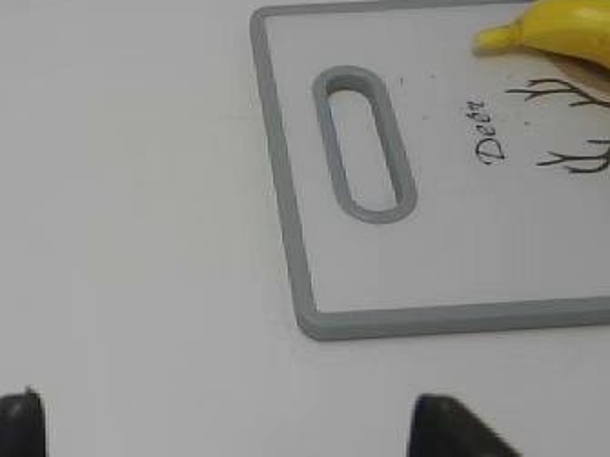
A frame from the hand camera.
Query: What is the depth value of the cutting board seen at (496, 314) in centimeters? Leave out the unit. It may not be in the frame, in which case answer N/A.
Result: 40.3
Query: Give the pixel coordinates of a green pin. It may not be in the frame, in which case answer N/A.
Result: N/A
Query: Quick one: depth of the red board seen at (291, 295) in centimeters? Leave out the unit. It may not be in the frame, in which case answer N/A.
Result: N/A
